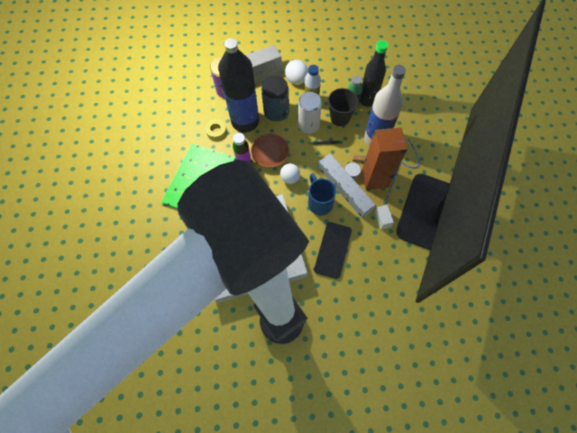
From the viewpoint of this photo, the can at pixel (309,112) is 1155 millimeters away.
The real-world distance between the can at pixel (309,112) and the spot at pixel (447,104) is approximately 479 millimeters.
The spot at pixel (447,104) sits 1297 millimeters from the camera.
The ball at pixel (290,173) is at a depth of 1149 millimeters.
